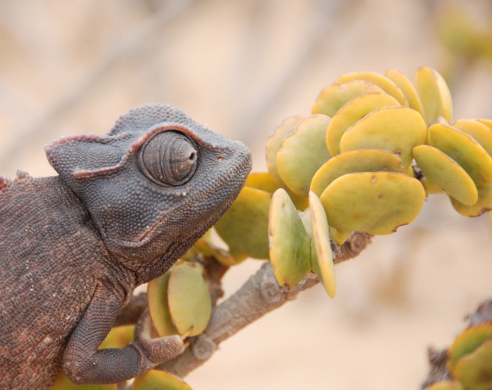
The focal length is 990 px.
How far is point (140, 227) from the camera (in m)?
0.259
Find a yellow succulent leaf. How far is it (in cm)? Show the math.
Position in the image: (322, 245)
Edge pixels: (313, 192), (331, 297)
Size in the image = √((331 − 313)² + (297 − 192)²) = 107 px
Physical size ≈ 2.2 cm
Depth = focal length × physical size / size in the image = 990 × 2.2 / 107 = 20.4 cm
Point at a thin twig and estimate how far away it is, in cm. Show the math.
Position in the image: (251, 309)
Edge pixels: (158, 368), (366, 234)
Size in the image = √((366 − 158)² + (368 − 234)²) = 247 px
Physical size ≈ 6.2 cm
Depth = focal length × physical size / size in the image = 990 × 6.2 / 247 = 24.9 cm
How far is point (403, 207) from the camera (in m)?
0.215
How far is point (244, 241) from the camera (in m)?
0.249
